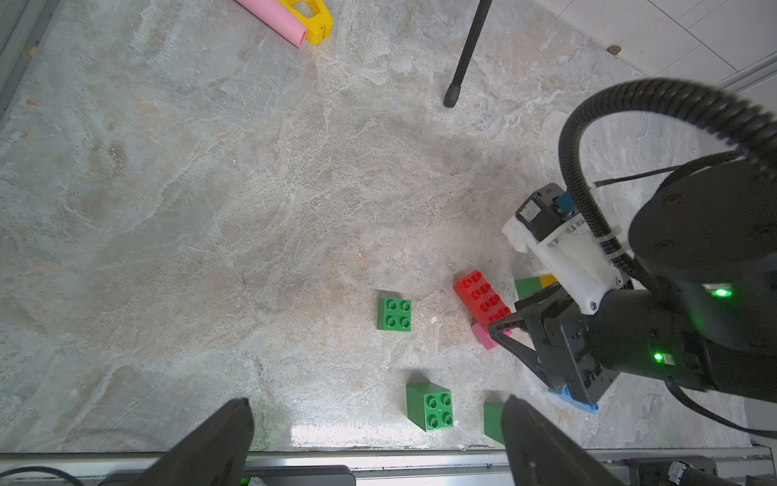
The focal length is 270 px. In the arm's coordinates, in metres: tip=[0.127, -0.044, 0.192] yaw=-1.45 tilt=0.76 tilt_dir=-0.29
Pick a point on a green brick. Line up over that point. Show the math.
Green brick: pixel (430, 400)
Going straight down, the gripper lands at: (309, 351)
Offset right in the image ≈ 0.114 m
Offset up in the image ≈ -0.044 m
Image right, in the arm's axes = (cos(yaw), sin(yaw)) = (cos(-1.45), sin(-1.45)) = (0.121, -0.993)
Image up, in the arm's axes = (-sin(yaw), cos(yaw)) = (0.993, 0.121)
Move = offset right · image right + offset up · image up = 0.114 · (0.121, -0.993) + (-0.044) · (0.993, 0.121) = (-0.030, -0.119) m
New position = tip + move = (0.127, -0.044) + (-0.030, -0.119) = (0.097, -0.163) m
Distance to move = √((-0.030)² + (-0.119)²) = 0.123 m
Lined up already (within 0.02 m)? 0.123 ≥ 0.02, so no
